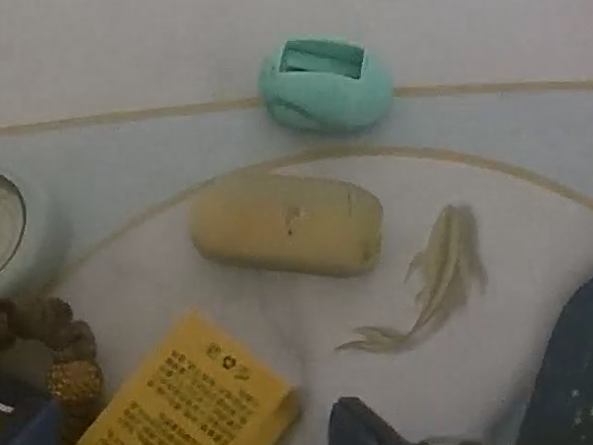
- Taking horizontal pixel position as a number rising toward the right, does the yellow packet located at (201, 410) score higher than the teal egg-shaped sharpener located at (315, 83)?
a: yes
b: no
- b
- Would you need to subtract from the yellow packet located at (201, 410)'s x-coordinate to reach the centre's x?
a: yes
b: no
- b
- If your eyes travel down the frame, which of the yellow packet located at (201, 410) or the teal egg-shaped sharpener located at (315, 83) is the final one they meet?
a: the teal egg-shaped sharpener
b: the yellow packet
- b
